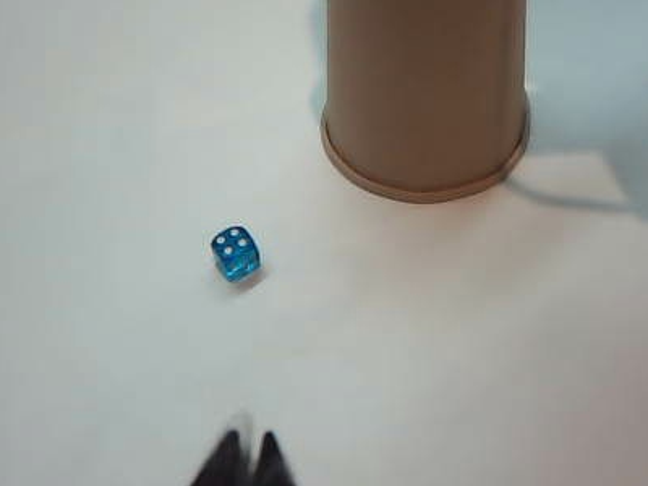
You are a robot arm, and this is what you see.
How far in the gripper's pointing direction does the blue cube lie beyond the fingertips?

Roughly 0.114 meters ahead of the tips.

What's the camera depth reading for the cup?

Close to 0.203 meters.

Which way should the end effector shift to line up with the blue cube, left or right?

From what I can see, left.

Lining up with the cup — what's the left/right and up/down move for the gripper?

Just 0.038 meters to the right and 0.009 meters up.

